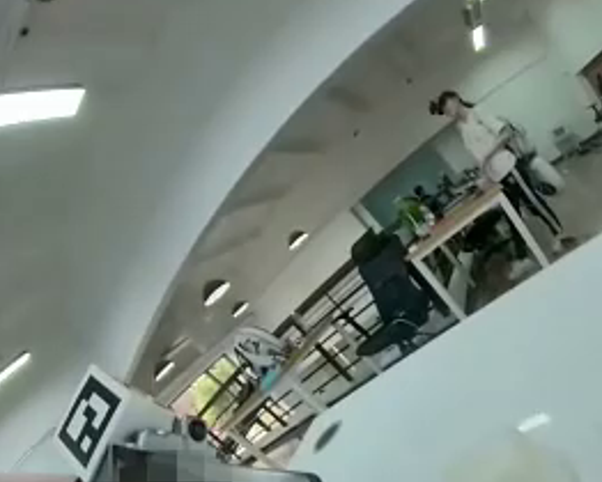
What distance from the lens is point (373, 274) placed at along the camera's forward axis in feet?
8.769

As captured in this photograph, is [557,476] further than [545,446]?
No

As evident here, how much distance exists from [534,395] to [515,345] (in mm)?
97

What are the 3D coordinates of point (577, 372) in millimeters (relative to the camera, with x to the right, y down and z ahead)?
(196, 84, 182)

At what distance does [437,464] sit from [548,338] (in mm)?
160

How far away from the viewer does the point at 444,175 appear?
12.227 ft

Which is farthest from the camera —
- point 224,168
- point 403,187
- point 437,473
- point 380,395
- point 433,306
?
point 403,187

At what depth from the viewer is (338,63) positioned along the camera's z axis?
2.614 meters

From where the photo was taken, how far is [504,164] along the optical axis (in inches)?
97.93

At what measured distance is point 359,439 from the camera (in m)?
0.413

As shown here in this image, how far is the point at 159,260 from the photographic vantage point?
137.00 inches

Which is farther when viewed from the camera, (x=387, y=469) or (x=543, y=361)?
(x=387, y=469)

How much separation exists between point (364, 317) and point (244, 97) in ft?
6.505

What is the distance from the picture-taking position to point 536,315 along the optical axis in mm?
306

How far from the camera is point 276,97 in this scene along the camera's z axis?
2.802 m

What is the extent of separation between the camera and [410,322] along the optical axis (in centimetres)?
245.6

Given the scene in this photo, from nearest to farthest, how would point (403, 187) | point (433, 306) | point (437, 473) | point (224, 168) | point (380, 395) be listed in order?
point (437, 473), point (380, 395), point (433, 306), point (224, 168), point (403, 187)

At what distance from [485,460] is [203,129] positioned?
3.149 m

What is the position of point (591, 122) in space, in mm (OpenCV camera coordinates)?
(3472, -1891, 3645)

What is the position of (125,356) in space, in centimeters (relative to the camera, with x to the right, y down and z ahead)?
(-205.6, 114.9, 395.7)

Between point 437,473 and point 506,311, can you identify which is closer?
point 437,473

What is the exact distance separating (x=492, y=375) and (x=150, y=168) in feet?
11.068

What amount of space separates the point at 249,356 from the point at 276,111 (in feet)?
6.079
